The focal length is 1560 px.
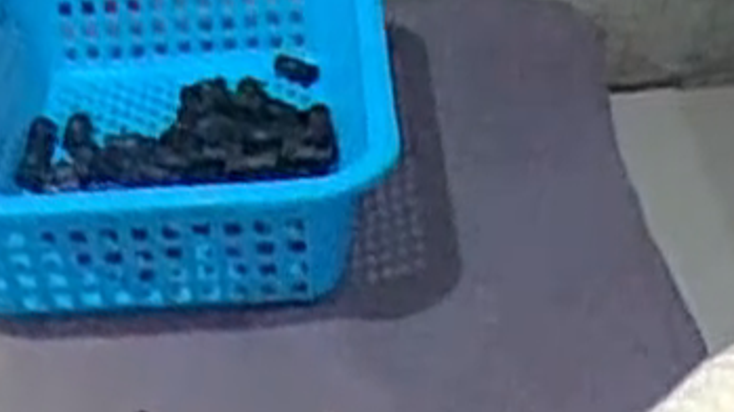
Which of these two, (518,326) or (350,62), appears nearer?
(518,326)

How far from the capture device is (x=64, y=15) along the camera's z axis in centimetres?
88.3

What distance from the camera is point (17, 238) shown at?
2.158 feet

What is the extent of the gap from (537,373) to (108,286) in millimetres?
192

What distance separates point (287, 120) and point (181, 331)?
0.554 feet

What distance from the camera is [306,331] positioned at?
678mm

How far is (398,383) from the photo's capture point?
2.127 feet

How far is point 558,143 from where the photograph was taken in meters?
0.761

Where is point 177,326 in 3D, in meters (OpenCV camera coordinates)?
(-0.085, 0.054, 0.695)

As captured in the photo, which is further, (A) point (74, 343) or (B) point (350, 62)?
(B) point (350, 62)

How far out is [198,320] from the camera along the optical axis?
0.693 meters

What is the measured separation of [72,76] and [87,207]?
0.888 feet

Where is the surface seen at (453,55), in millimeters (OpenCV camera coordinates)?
(46, -81, 842)

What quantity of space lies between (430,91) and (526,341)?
0.624ft

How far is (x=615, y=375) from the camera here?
0.684m

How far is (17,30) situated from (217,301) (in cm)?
26.6

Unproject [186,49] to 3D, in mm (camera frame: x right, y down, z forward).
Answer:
(-103, -89, 886)

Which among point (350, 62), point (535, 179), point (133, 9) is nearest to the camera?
point (535, 179)

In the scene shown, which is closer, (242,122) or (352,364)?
(352,364)

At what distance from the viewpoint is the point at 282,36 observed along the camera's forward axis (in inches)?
34.92

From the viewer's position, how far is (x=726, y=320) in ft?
7.025

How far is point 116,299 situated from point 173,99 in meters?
0.191

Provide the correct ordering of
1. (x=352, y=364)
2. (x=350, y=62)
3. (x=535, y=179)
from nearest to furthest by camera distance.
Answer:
(x=352, y=364) < (x=535, y=179) < (x=350, y=62)
